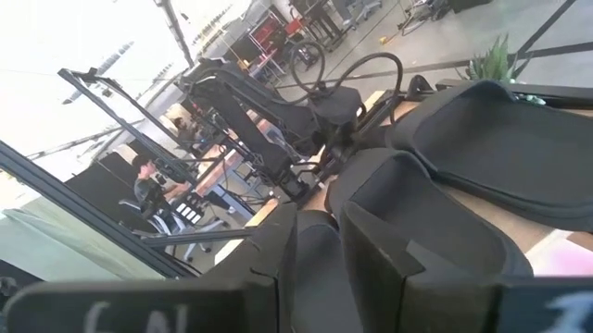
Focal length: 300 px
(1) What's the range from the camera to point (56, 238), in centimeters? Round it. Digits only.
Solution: 336
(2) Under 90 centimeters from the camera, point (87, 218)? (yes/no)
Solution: Yes.
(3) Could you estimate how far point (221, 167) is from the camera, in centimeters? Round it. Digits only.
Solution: 229
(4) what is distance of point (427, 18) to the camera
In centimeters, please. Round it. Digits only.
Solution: 347
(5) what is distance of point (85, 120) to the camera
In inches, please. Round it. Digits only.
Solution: 125
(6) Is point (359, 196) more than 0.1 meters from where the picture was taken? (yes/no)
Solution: Yes.
